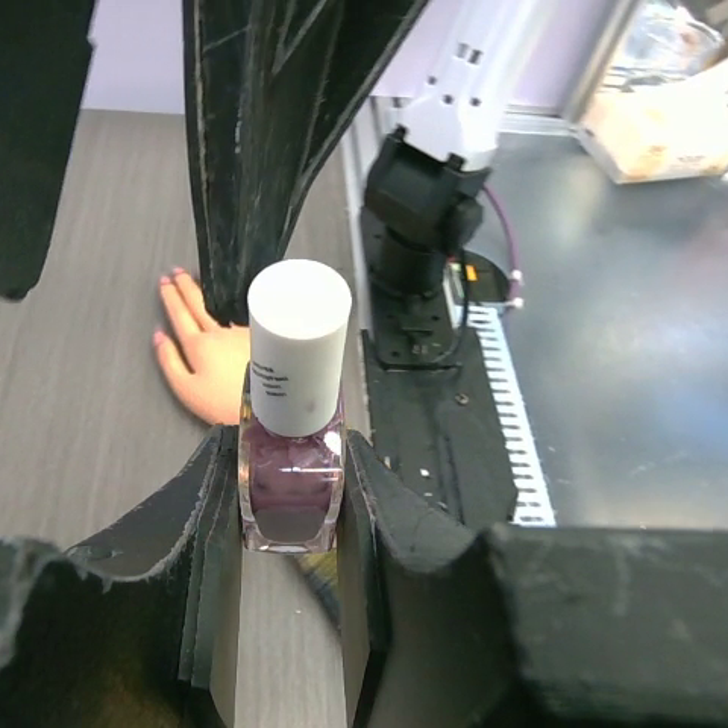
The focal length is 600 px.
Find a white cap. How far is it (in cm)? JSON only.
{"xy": [298, 299], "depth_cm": 8.7}
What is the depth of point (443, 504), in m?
0.427
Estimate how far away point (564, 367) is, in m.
0.511
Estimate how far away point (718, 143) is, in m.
0.647
